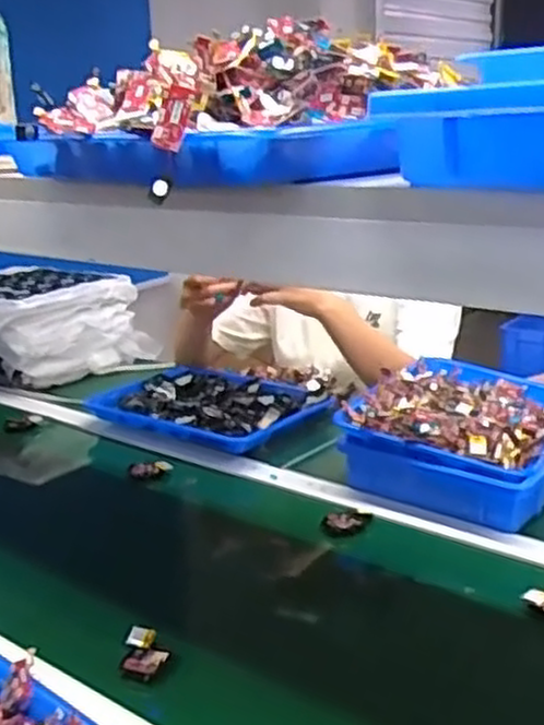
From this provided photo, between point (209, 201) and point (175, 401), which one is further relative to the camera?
point (175, 401)

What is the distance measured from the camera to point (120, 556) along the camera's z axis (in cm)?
188.1

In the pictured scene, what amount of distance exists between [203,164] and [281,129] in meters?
0.041

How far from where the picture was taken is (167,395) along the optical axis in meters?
1.241

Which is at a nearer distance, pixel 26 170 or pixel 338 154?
pixel 338 154

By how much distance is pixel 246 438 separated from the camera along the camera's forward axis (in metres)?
1.083

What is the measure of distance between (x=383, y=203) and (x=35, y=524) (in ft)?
4.816

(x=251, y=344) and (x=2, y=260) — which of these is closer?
(x=251, y=344)

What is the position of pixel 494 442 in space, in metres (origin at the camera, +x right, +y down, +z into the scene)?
(0.246, 0.088, 0.918)

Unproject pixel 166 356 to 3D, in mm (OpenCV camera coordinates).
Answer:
(-192, -12, 1513)

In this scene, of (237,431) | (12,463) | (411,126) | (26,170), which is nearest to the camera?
(411,126)

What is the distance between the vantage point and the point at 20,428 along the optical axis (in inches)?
48.62

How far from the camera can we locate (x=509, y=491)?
0.880 m

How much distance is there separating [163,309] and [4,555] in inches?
23.60

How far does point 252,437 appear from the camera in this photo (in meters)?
1.093

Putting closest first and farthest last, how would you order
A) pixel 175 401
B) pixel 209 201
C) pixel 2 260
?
pixel 209 201
pixel 175 401
pixel 2 260

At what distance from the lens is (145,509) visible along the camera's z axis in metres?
1.847

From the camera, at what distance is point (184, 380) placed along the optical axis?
128.9 centimetres

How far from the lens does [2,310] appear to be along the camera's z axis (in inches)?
53.03

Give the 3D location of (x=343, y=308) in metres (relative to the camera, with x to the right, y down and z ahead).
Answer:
(0.098, -0.074, 1.132)

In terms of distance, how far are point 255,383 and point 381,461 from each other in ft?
1.185

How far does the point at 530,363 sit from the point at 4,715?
2.437m

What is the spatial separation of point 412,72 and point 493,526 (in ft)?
1.779
